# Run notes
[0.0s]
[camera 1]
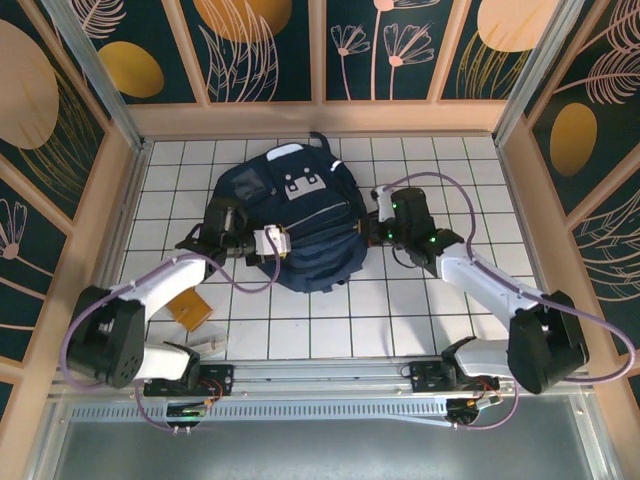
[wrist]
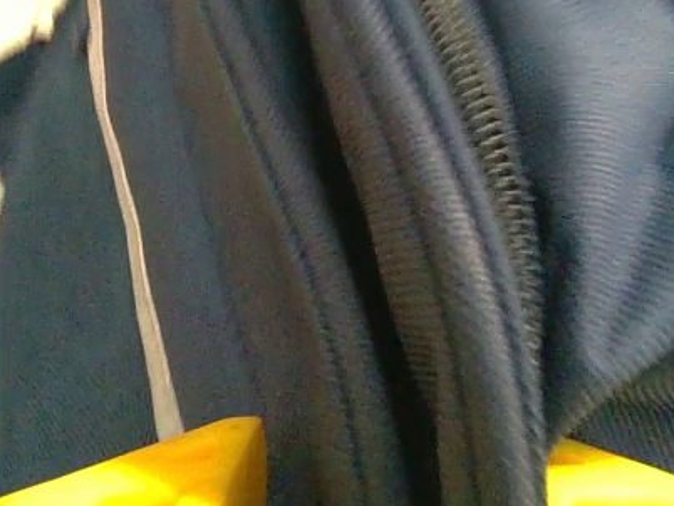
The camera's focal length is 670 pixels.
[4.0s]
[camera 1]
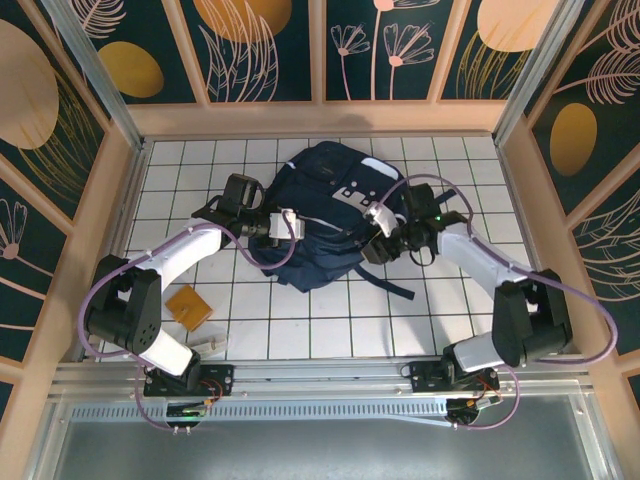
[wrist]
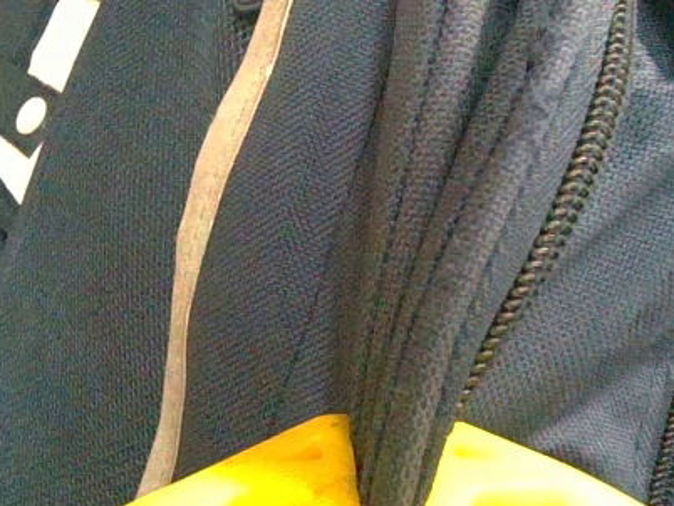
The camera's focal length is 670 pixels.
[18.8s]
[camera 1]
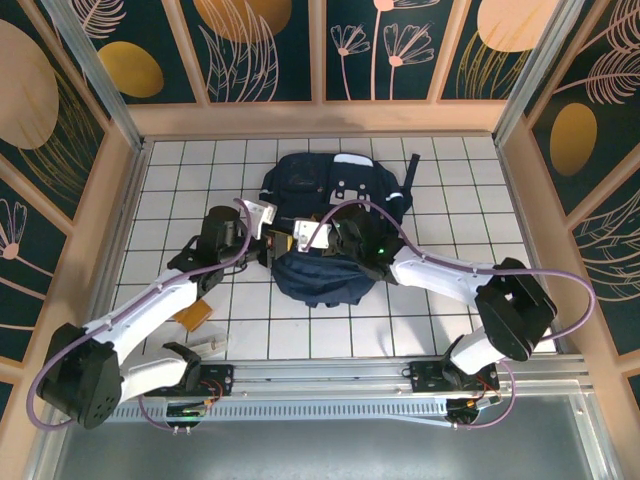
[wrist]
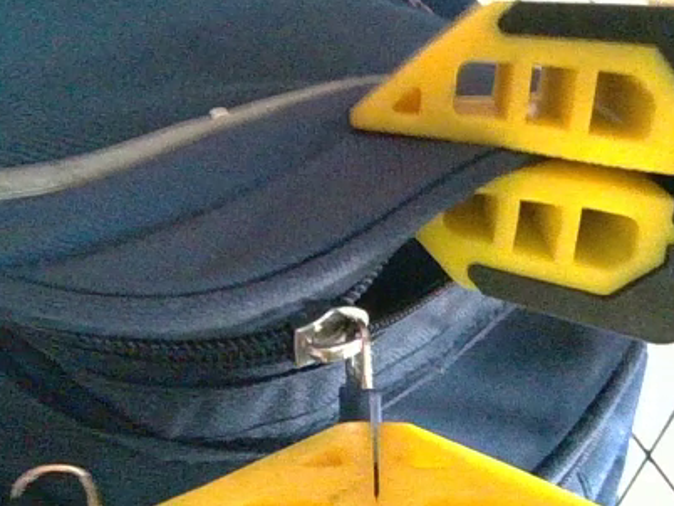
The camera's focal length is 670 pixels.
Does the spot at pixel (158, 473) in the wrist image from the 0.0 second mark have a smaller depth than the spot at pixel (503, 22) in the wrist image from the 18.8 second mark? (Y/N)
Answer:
Y
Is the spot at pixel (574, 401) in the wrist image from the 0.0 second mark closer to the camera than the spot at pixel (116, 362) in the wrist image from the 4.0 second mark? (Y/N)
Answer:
Y
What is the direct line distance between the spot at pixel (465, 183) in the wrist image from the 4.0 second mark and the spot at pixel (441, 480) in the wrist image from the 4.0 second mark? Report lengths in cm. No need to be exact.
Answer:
3 centimetres
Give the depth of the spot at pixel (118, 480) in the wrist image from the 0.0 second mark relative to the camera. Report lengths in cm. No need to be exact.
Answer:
7 centimetres
